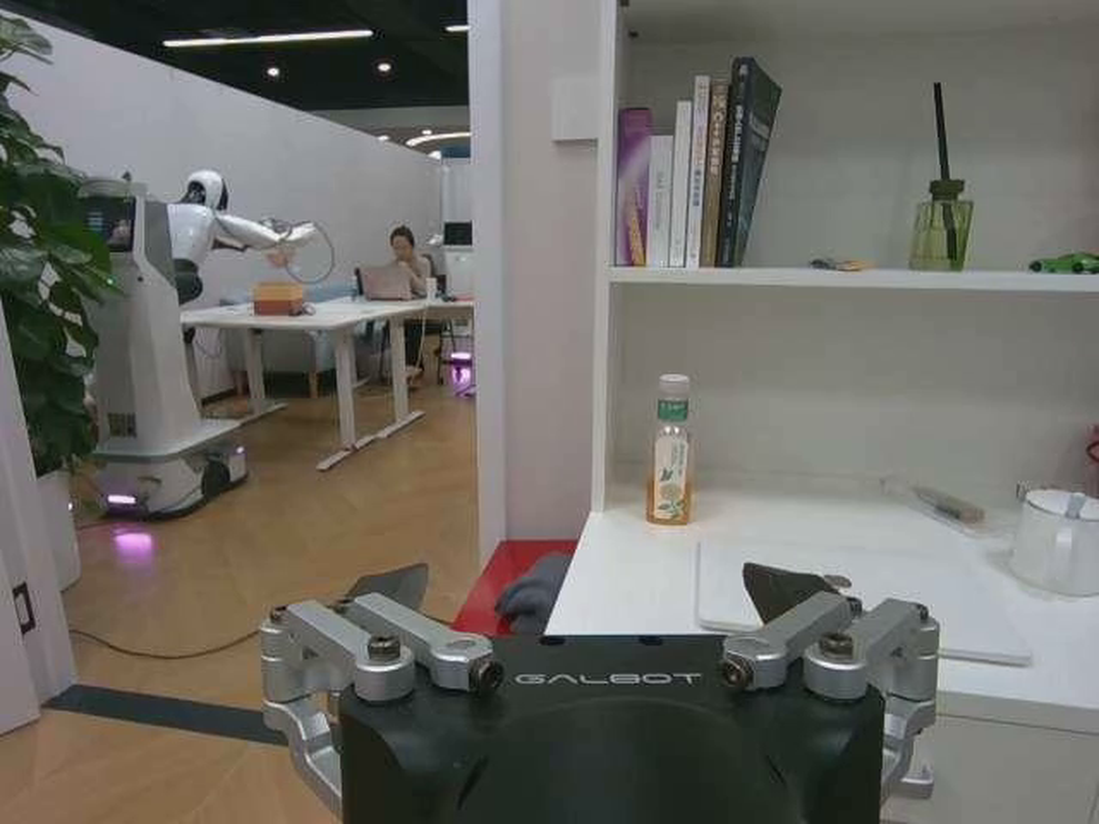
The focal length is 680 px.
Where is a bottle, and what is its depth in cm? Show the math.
Location: (670, 484)
Opposite edges: (667, 524), (676, 375)
Size in pixels = sqrt((676 - 667)^2 + (524 - 375)^2) = 149 px
True size ≈ 20.5 cm
Depth = focal length * true size / size in pixels = 680 * 20.5 / 149 = 93.6 cm
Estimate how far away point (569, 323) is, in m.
1.162
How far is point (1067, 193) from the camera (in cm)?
97.0
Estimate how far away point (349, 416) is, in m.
3.527
